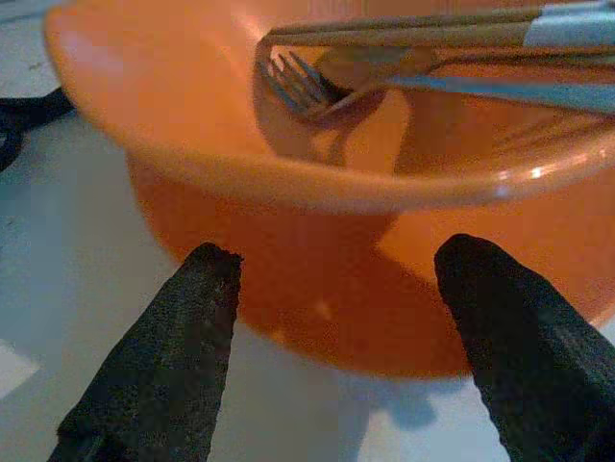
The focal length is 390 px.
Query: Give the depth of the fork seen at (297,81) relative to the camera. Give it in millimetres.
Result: about 157 millimetres
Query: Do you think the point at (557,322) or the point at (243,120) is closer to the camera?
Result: the point at (557,322)
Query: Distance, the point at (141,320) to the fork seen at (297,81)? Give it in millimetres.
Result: about 119 millimetres
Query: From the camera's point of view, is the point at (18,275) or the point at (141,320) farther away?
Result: the point at (18,275)
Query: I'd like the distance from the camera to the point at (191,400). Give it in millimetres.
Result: about 68 millimetres
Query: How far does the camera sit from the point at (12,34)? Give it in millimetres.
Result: about 255 millimetres
